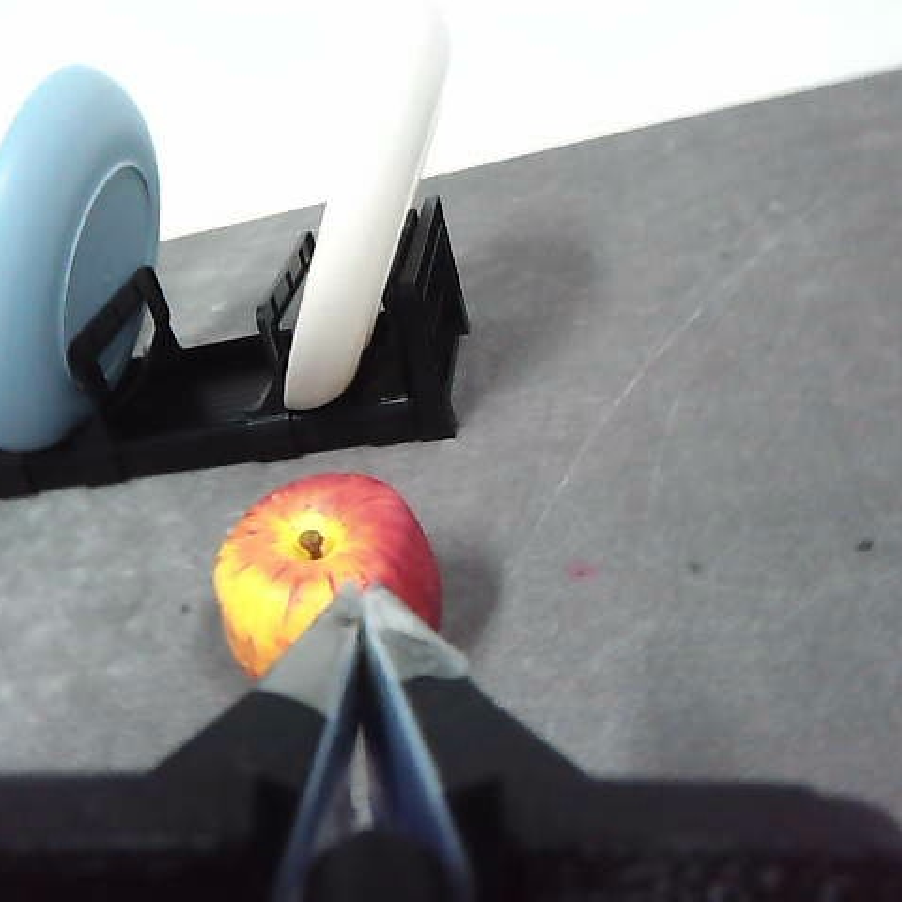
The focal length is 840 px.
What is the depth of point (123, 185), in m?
0.43
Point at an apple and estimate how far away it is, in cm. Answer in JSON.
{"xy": [312, 566], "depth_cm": 24.9}
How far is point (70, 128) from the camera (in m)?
0.37
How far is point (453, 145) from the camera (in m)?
0.74
